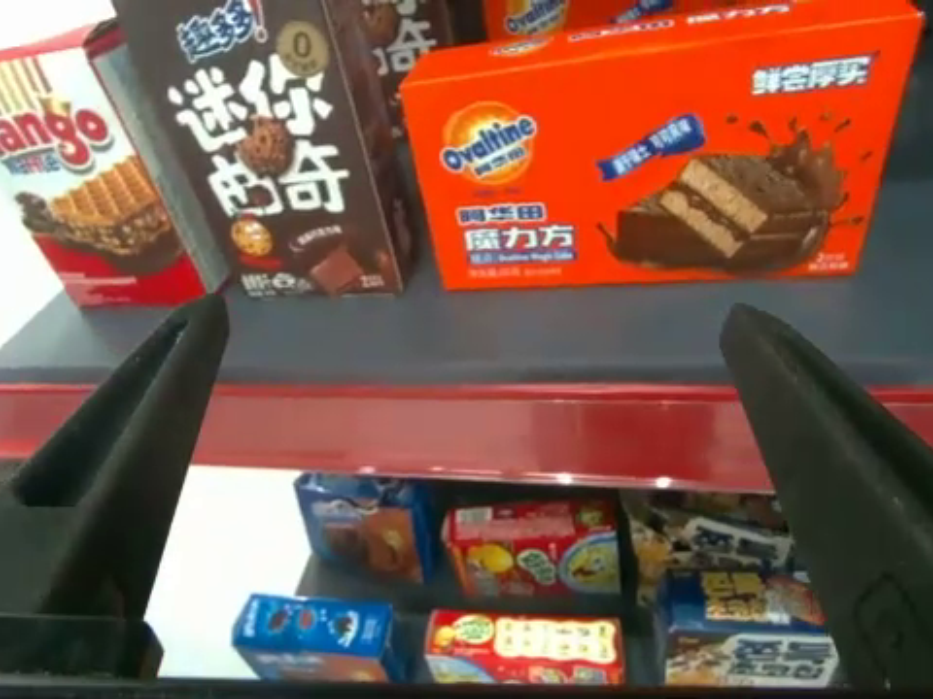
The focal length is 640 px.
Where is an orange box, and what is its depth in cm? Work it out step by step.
Position in the image: (650, 152)
Edges: (415, 154), (891, 134)
Span in the image = √((891 - 415)² + (154 - 134)²) = 476 px
True span ≈ 17.3 cm
Depth = focal length · true span / span in the image = 640 · 17.3 / 476 = 23.3 cm
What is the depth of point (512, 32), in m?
0.398
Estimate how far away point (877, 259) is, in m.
0.260
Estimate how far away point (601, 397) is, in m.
0.240
